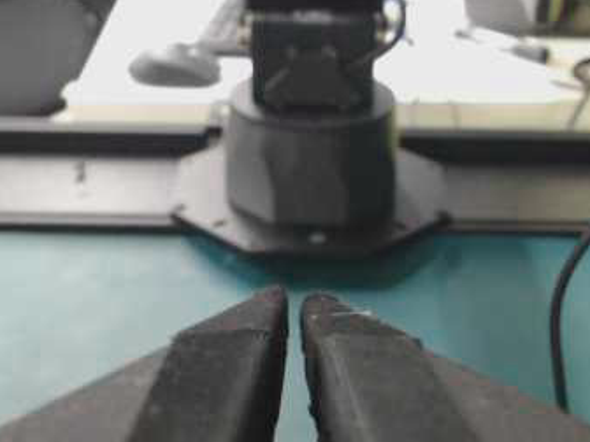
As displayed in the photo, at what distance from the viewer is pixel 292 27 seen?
26.42 inches

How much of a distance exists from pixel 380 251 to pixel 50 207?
247 millimetres

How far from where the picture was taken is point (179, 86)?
3.652 feet

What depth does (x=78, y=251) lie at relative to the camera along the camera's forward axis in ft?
2.58

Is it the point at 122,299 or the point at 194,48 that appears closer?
the point at 122,299

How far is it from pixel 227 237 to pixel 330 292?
7.7 centimetres

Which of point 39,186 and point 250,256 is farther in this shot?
point 39,186

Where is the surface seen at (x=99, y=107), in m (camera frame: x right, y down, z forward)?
(-0.180, -0.104, 1.059)

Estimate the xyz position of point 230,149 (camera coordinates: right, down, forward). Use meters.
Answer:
(-0.042, -0.047, 0.758)

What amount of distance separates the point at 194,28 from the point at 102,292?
0.58 meters

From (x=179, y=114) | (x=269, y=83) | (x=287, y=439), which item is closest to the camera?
(x=287, y=439)

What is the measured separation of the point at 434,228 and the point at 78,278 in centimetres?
24.9

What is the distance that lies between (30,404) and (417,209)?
1.010ft

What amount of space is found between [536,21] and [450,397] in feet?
4.06

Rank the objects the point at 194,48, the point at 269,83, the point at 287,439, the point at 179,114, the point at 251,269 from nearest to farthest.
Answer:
the point at 287,439 → the point at 269,83 → the point at 251,269 → the point at 179,114 → the point at 194,48

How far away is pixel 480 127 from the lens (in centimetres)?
93.6

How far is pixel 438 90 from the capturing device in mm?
1096

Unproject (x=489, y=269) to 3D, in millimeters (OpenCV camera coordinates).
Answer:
(132, 33, 776)

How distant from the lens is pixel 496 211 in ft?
2.77

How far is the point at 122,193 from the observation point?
855 mm

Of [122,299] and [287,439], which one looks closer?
[287,439]

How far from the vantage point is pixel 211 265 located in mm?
773

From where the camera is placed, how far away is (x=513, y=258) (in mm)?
792
